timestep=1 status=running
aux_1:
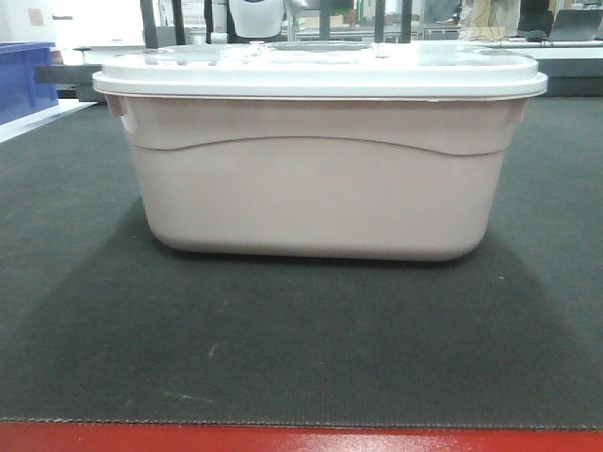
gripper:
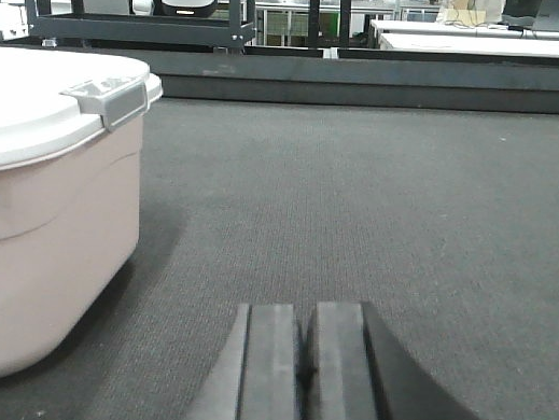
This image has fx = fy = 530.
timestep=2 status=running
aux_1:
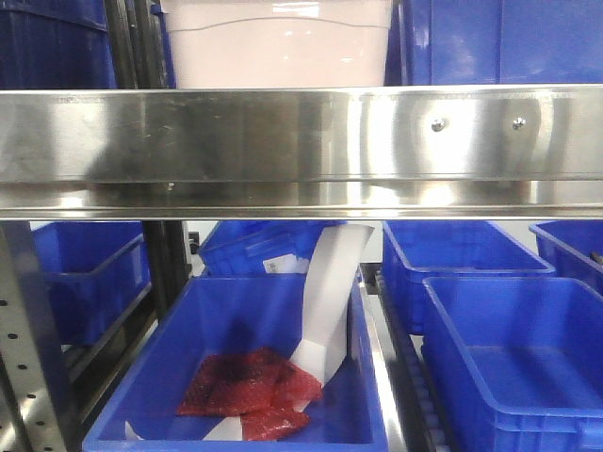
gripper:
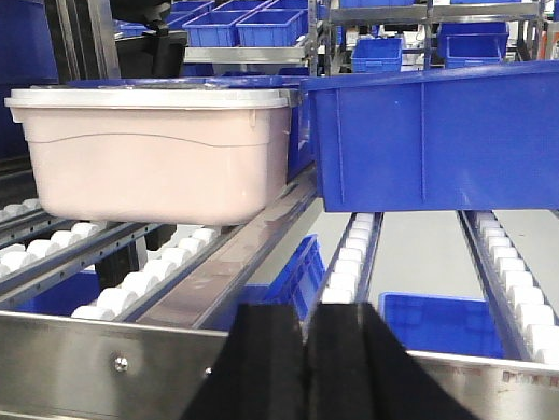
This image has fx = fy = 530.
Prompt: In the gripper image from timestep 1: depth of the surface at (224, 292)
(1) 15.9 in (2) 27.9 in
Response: (1) 15.9 in

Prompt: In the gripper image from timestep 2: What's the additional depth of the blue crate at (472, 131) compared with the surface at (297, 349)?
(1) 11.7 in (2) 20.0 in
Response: (2) 20.0 in

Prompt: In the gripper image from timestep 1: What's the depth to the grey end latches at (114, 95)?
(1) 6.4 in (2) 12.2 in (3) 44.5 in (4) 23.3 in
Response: (2) 12.2 in

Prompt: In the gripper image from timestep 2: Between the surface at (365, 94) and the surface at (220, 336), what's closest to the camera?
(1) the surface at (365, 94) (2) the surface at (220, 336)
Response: (2) the surface at (220, 336)

